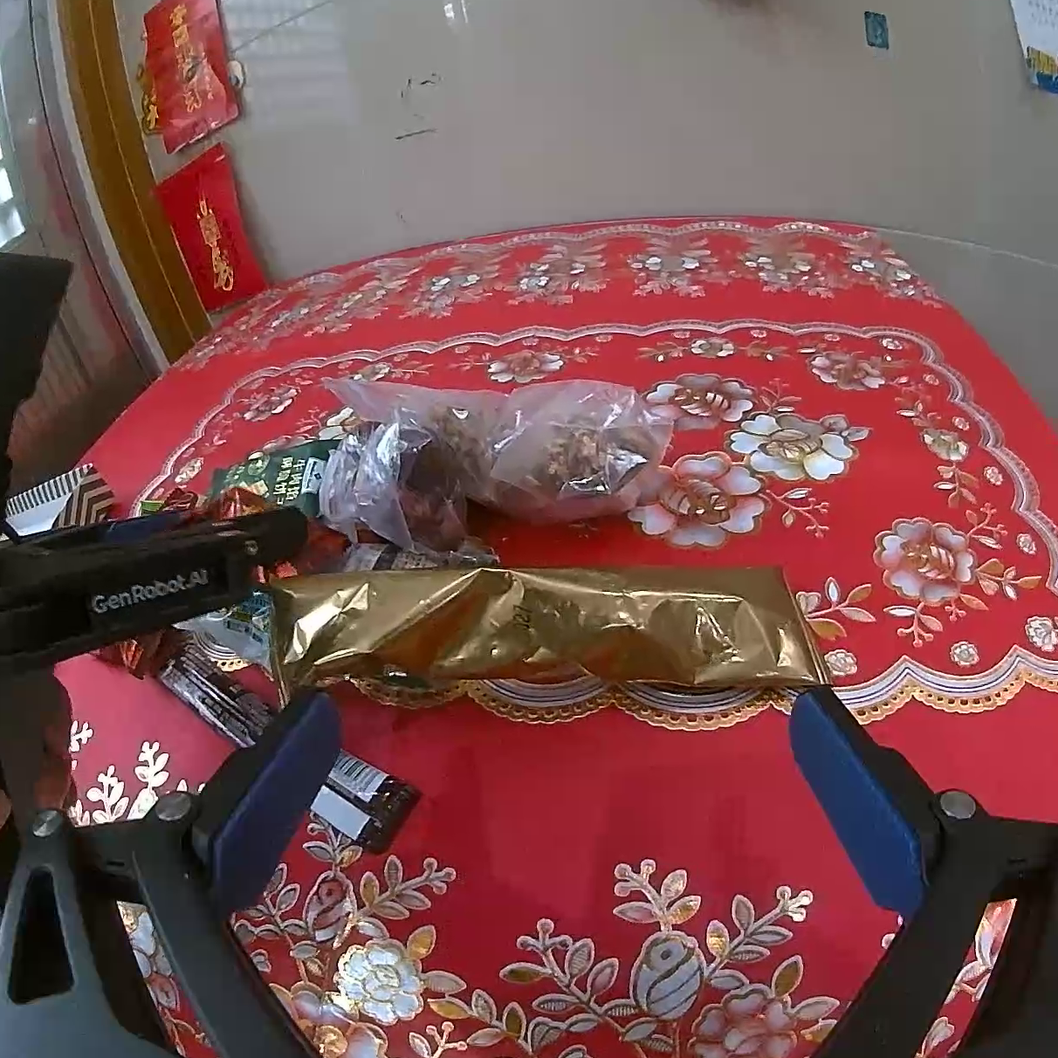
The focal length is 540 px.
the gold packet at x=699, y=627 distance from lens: 15.6 cm
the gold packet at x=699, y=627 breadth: 3.3 cm
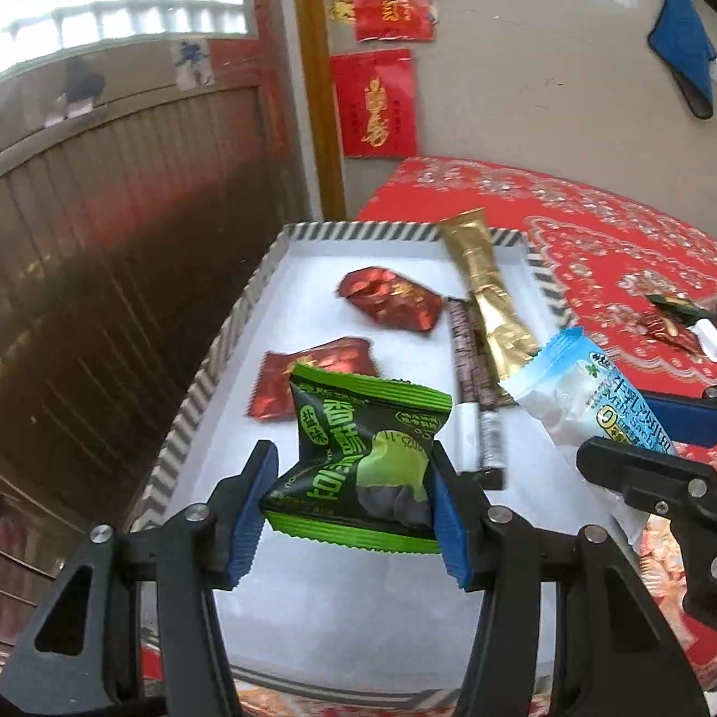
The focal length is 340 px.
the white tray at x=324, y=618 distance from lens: 11.7 cm
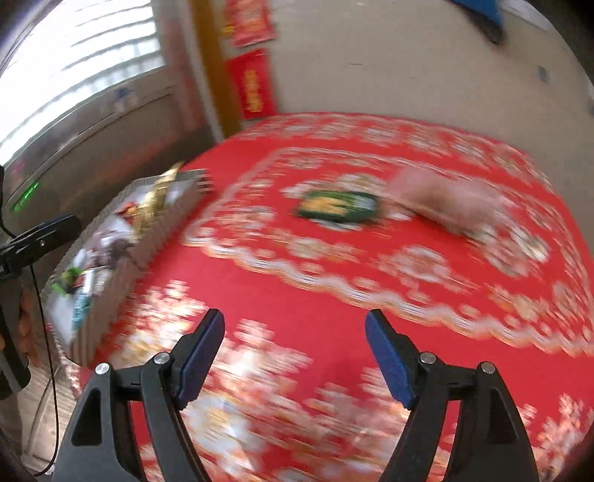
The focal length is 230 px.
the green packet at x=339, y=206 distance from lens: 24.6 cm
